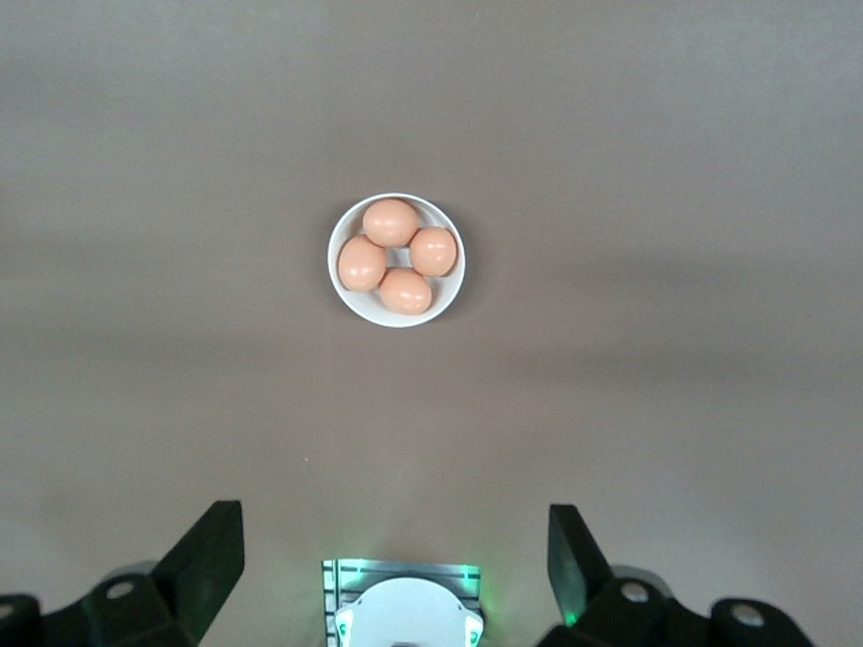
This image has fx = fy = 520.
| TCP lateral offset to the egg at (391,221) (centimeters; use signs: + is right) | -2.3 |
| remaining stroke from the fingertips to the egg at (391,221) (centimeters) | 29.0 |
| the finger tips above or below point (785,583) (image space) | above |
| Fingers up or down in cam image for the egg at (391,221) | up |
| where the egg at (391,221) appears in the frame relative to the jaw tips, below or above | above |
